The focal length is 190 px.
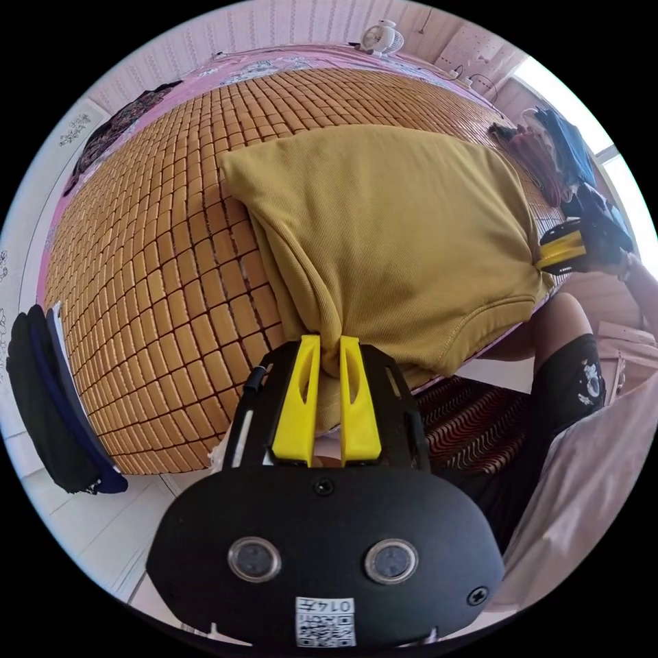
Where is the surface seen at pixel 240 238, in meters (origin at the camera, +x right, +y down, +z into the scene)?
(-0.092, -0.099, 0.170)

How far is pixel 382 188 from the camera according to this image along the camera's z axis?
0.506 ft

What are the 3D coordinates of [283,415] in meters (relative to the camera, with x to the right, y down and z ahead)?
(-0.019, 0.032, 0.072)

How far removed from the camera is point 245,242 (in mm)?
171

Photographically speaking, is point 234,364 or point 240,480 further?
point 234,364

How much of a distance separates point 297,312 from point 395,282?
9.2cm

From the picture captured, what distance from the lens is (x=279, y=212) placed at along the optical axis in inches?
5.55

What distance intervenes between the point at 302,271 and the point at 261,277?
0.185 ft

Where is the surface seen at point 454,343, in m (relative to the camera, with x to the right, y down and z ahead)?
(0.129, 0.008, 0.176)

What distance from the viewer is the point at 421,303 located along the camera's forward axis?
171 millimetres

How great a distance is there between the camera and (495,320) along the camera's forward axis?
0.591 ft

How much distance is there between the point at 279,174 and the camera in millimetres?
140

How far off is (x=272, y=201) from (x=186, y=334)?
0.15m

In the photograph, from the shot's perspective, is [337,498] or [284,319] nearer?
[337,498]

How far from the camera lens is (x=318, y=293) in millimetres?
140

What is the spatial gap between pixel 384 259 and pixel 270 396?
146mm

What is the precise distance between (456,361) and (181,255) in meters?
0.32

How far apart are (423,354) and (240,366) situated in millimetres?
175

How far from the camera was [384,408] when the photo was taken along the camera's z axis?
0.08 m

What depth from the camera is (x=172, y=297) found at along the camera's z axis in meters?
0.16
